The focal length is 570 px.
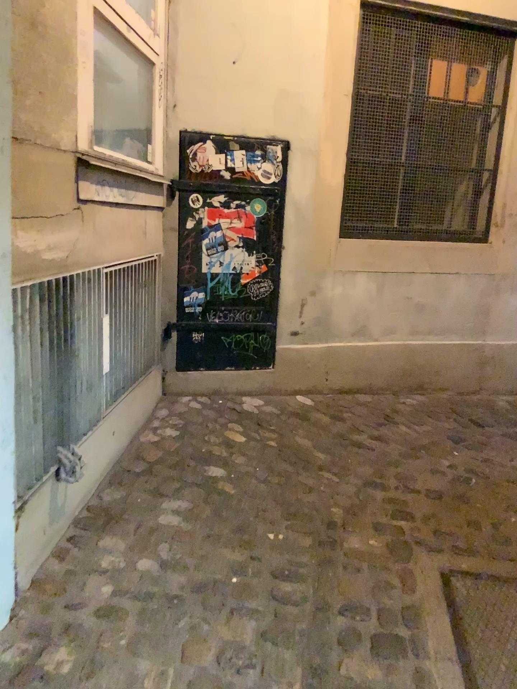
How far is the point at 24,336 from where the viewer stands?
60.6 inches

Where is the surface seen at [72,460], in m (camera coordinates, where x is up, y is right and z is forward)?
(-0.42, -0.64, 1.96)

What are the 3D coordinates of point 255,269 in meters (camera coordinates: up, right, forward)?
(0.38, -0.01, 3.15)

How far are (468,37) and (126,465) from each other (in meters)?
3.10

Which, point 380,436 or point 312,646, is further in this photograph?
point 380,436

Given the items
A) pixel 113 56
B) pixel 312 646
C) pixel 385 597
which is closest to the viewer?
pixel 312 646

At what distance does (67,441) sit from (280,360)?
1628 mm

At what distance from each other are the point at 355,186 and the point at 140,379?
65.5 inches

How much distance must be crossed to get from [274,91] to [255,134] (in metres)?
0.24

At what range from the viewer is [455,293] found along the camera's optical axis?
3.59 metres

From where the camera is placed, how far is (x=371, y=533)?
6.83 feet

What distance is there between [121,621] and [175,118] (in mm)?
2279

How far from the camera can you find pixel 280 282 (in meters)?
3.22

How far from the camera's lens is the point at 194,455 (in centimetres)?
256

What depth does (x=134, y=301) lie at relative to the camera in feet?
8.43

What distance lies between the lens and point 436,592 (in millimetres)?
1786

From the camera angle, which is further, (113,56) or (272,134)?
(272,134)

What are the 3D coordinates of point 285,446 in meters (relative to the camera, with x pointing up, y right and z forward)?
(-0.53, 0.13, 2.72)

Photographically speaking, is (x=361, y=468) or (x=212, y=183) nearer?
(x=361, y=468)

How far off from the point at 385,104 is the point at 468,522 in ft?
7.57

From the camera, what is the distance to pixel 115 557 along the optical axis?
1.84 m

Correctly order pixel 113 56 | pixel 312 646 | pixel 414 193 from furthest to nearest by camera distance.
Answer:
pixel 414 193
pixel 113 56
pixel 312 646

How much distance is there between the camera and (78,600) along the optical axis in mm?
1646
